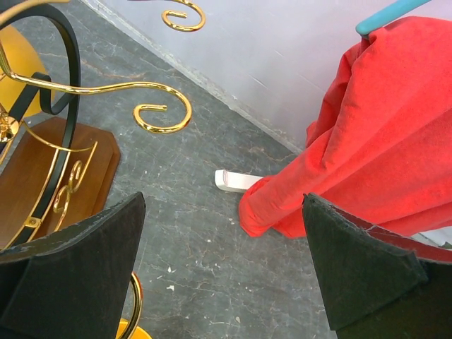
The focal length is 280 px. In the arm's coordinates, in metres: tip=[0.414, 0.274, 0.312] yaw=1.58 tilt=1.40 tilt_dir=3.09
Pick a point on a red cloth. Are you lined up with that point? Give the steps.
Red cloth: at (402, 155)
Going straight down, the gripper lands at: (152, 275)
Gap right in the picture ≈ 0.210 m
Gap up in the picture ≈ 0.093 m
Picture right, in the arm's axes = (cos(yaw), sin(yaw)) = (cos(1.58), sin(1.58)) = (-0.009, 1.000)
Picture up, in the arm's axes = (-sin(yaw), cos(yaw)) = (-1.000, -0.009)
Move = gap right * picture right + gap up * picture up = 0.210 * (-0.009, 1.000) + 0.093 * (-1.000, -0.009) = (-0.095, 0.209) m
Target = tip + move = (0.414, 0.274) + (-0.095, 0.209) = (0.319, 0.483) m
Length of the move = sqrt((-0.095)^2 + 0.209^2) = 0.230 m
Lined up (within 0.02 m)? 0.230 >= 0.02, so no
